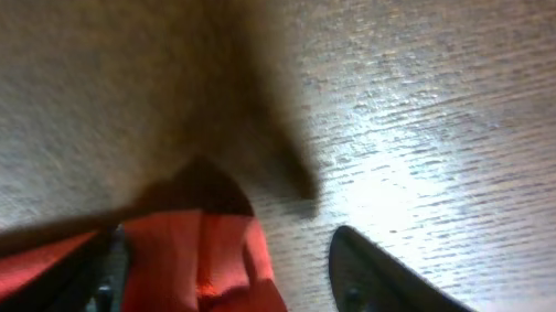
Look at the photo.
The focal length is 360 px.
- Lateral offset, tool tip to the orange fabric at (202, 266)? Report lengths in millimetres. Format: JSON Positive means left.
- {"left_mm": 6}
